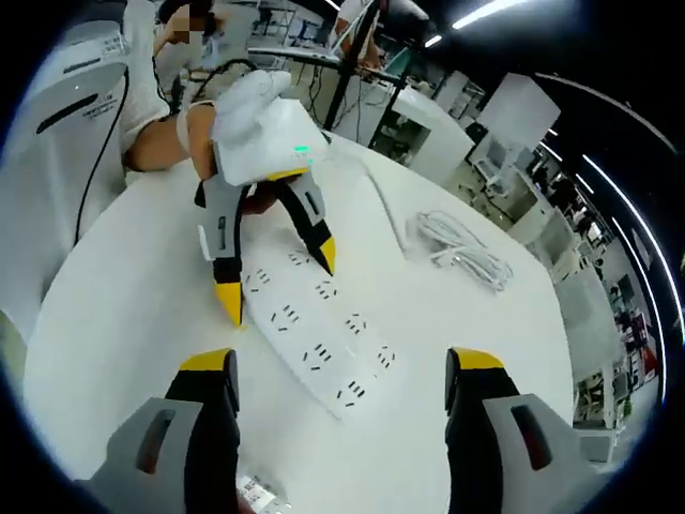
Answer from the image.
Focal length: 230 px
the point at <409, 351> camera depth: 24 cm.
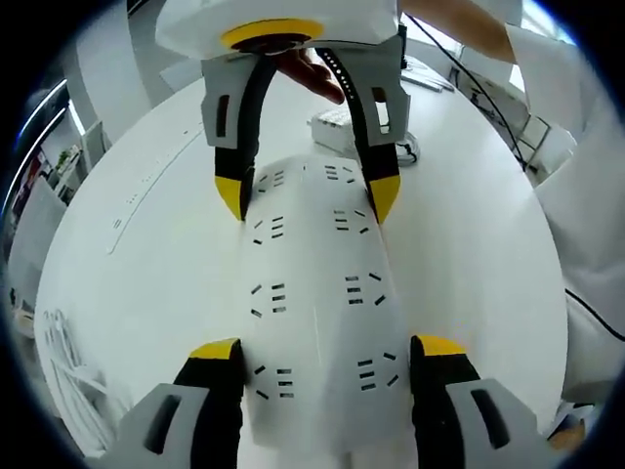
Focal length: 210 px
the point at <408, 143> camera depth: 21 cm.
